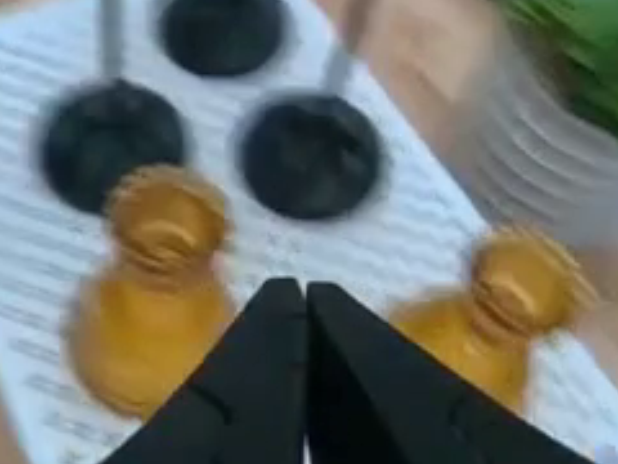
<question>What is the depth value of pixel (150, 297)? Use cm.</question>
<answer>Estimated at 27.9 cm.</answer>
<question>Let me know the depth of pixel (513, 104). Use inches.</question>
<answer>I'd say 18.5 in.</answer>
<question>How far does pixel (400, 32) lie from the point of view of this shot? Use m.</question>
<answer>Somewhere near 0.635 m.</answer>
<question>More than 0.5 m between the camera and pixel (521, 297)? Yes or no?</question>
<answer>no</answer>
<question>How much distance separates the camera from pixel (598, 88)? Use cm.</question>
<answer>Roughly 44.7 cm from the viewpoint.</answer>
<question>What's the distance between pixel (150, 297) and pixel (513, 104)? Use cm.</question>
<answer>Approximately 26.8 cm.</answer>
